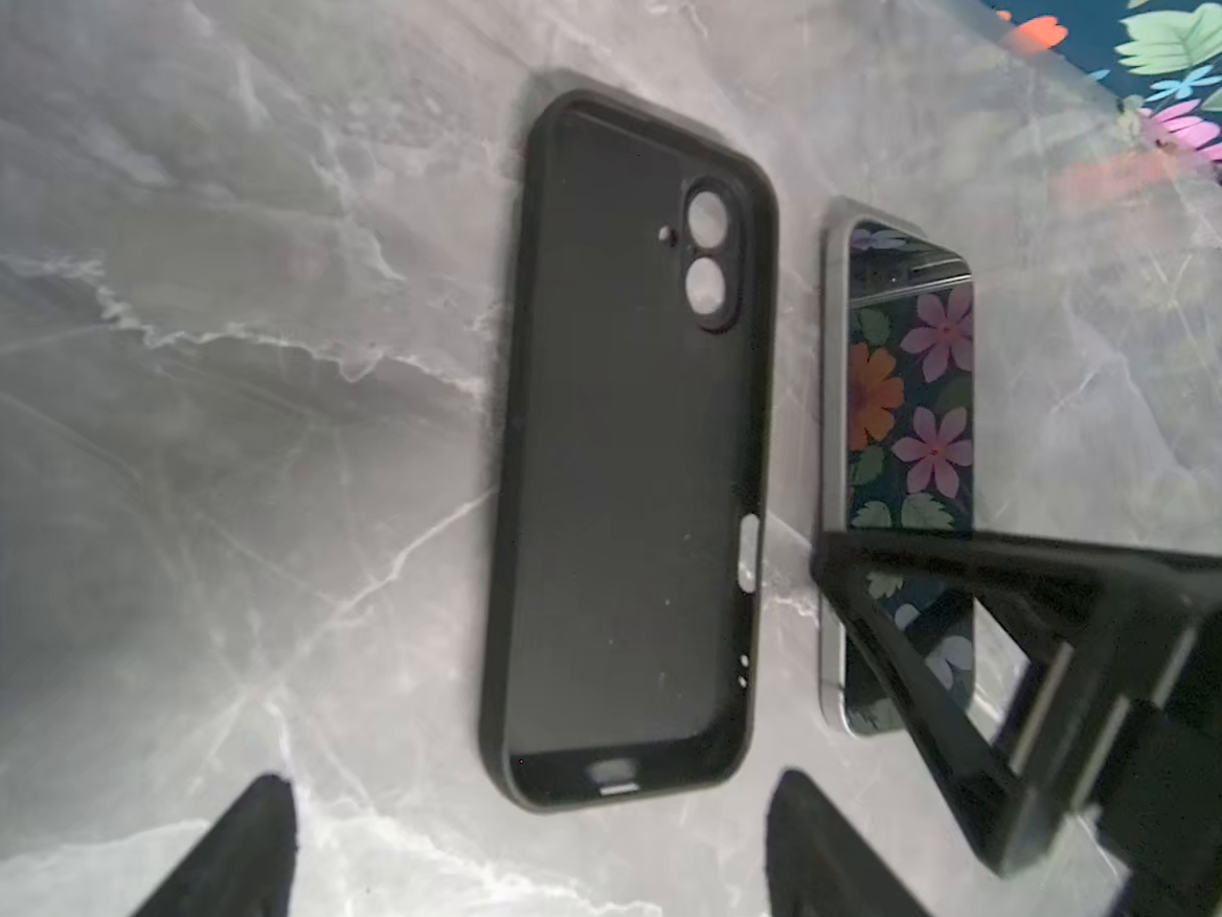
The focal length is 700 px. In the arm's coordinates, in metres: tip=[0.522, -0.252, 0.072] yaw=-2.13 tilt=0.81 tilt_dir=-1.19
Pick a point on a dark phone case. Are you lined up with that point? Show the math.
Dark phone case: pixel (623, 607)
Spot straight below the gripper: (386, 728)
Offset right in the image ≈ 0.059 m
Offset up in the image ≈ 0.019 m
Image right, in the arm's axes = (cos(yaw), sin(yaw)) = (cos(-2.13), sin(-2.13)) = (-0.531, -0.848)
Image up, in the arm's axes = (-sin(yaw), cos(yaw)) = (0.848, -0.531)
Move = offset right × image right + offset up × image up = 0.059 × (-0.531, -0.848) + 0.019 × (0.848, -0.531) = (-0.015, -0.060) m
New position = tip + move = (0.522, -0.252) + (-0.015, -0.060) = (0.507, -0.312) m
Length of the move = √((-0.015)² + (-0.060)²) = 0.062 m
Lined up (within 0.02 m)? 0.062 ≥ 0.02, so no
